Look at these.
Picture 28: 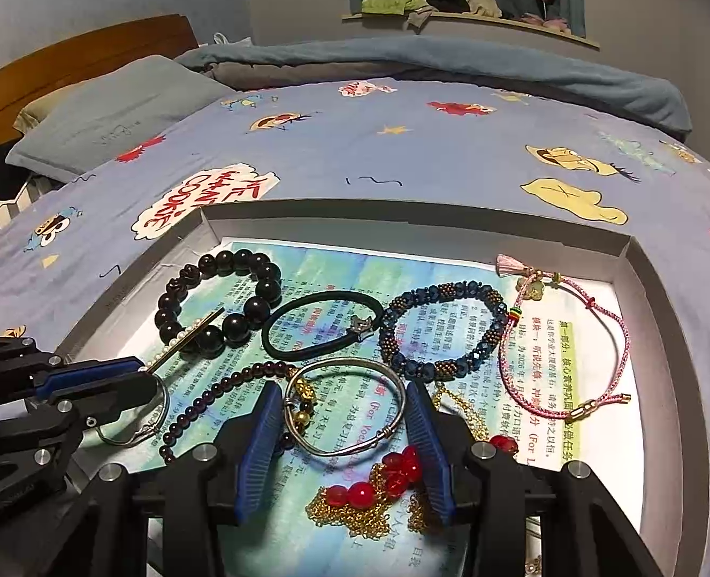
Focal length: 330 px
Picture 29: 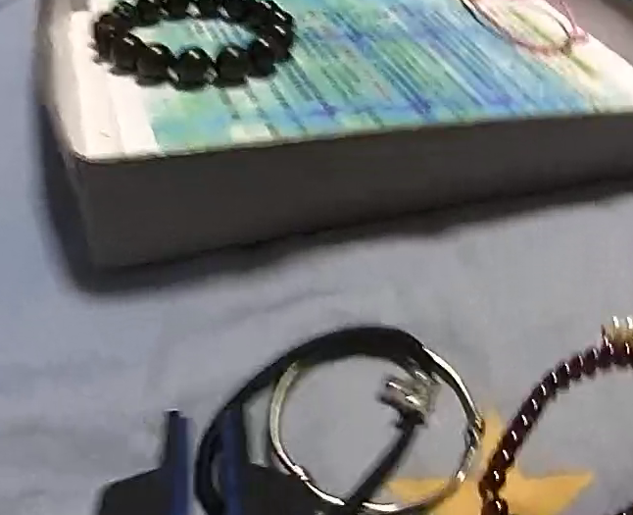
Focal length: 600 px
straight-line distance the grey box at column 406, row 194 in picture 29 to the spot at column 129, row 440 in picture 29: 10.1 cm
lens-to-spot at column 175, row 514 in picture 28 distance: 5.0 cm
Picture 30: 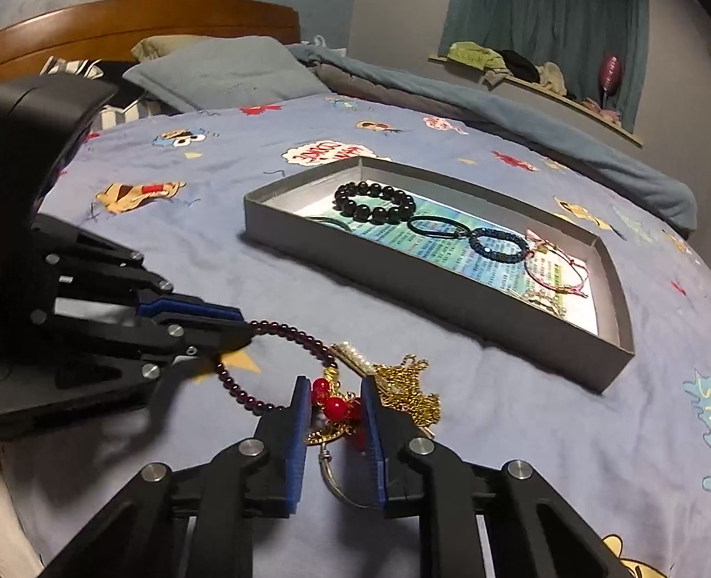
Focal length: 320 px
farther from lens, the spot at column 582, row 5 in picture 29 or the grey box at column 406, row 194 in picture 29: the spot at column 582, row 5 in picture 29
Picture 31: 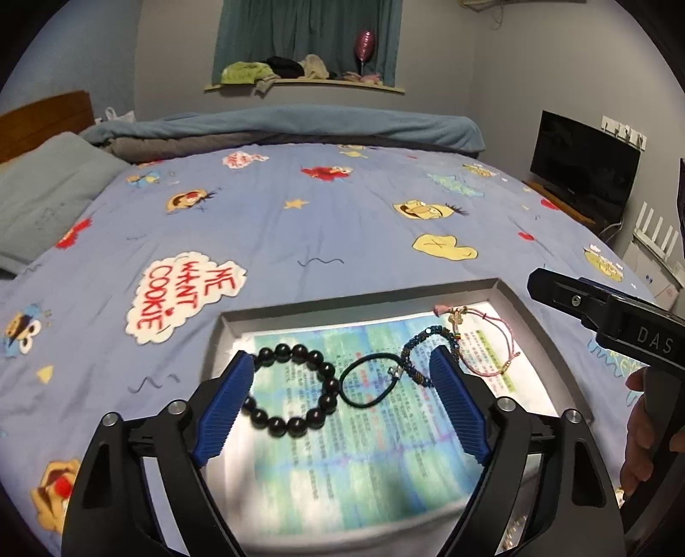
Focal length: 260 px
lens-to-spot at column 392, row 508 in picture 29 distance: 11.8 cm
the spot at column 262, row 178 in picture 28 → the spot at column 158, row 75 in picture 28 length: 93.0 cm
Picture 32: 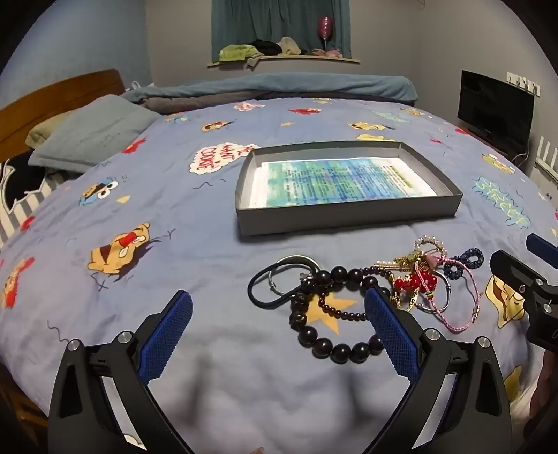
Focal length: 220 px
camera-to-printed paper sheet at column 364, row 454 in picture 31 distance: 15.9 cm
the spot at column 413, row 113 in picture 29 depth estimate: 22.9 cm
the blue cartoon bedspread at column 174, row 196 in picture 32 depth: 32.2 cm
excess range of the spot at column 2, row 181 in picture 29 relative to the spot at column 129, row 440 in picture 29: 5.4 cm
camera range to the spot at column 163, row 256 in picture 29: 15.6 cm
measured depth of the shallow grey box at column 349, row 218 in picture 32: 22.4 cm
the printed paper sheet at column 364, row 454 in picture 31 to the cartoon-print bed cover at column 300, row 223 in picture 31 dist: 34.3 cm
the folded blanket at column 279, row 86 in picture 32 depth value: 99.5 cm
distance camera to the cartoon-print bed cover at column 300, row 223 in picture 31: 41.1 cm
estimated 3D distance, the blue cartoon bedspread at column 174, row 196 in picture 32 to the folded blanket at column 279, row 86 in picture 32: 101.6 cm
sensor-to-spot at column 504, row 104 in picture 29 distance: 24.5 cm
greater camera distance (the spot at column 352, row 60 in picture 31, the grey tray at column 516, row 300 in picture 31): the spot at column 352, row 60 in picture 31
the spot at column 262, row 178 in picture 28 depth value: 32.7 cm
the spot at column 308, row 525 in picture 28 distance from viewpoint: 9.1 cm
